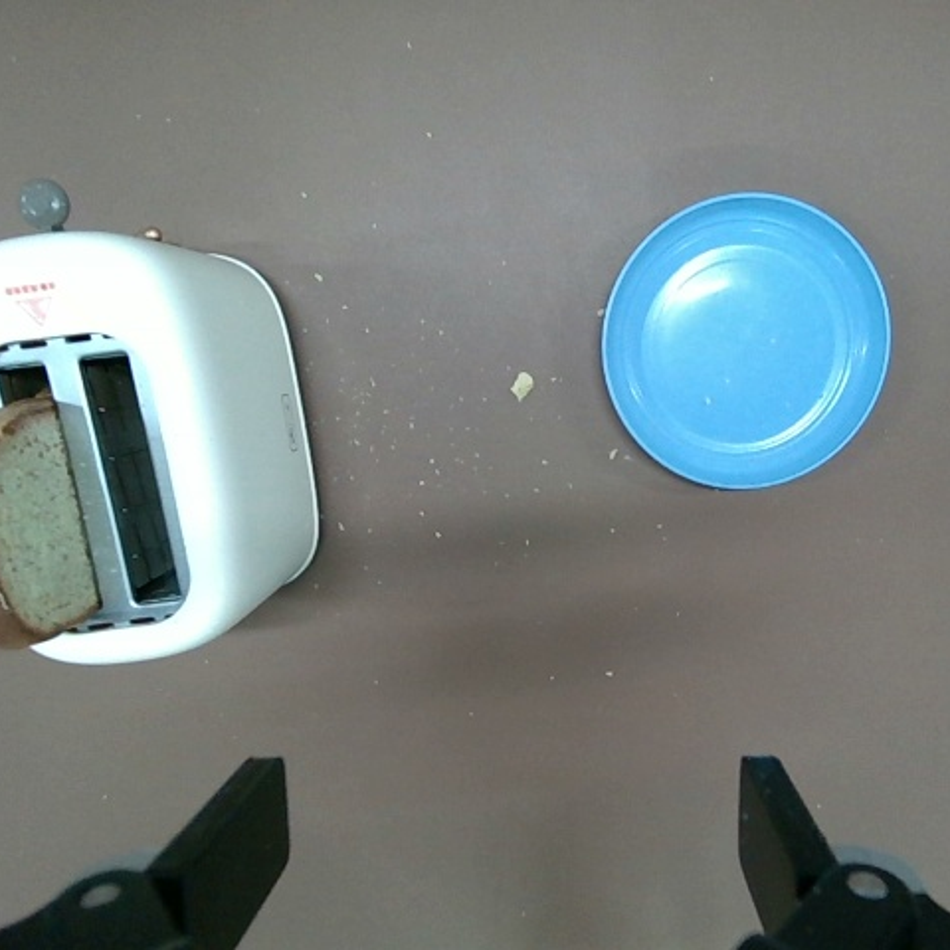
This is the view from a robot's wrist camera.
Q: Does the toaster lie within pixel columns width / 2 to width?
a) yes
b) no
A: b
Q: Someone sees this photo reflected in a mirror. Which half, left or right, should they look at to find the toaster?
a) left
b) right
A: b
